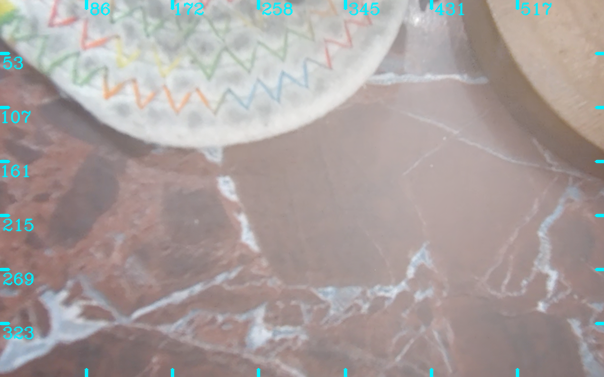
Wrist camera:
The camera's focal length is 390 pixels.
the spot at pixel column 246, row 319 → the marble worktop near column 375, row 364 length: 3.0 cm
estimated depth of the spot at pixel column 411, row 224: 9.2 cm
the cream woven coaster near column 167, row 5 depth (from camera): 9.5 cm
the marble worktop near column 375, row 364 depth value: 8.5 cm
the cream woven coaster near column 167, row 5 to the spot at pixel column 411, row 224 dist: 7.4 cm
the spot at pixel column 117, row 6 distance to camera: 9.5 cm
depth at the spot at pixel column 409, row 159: 9.6 cm
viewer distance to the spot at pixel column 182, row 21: 9.4 cm
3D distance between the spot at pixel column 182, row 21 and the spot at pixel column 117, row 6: 1.4 cm
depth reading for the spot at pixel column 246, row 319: 8.7 cm
